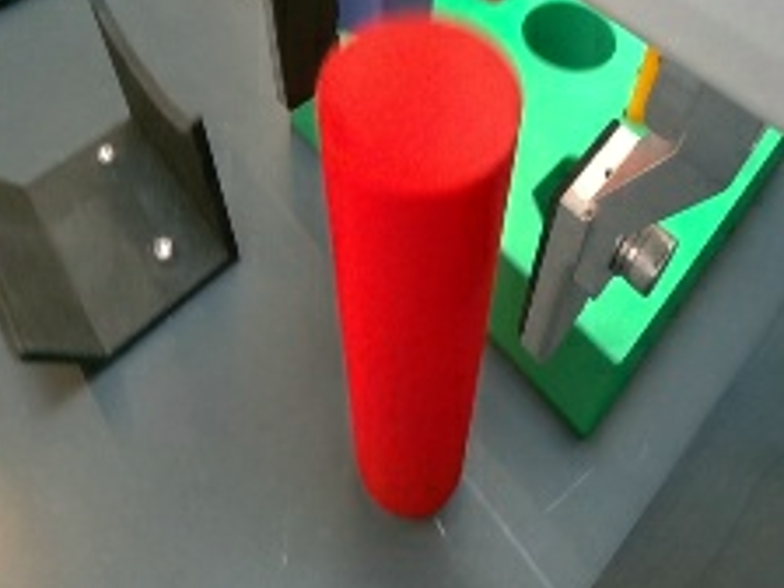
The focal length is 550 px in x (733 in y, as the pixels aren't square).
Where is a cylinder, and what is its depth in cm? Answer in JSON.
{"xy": [418, 113], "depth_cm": 12.7}
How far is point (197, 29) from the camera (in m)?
0.404
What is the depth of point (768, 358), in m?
0.249
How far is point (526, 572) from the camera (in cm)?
22.4
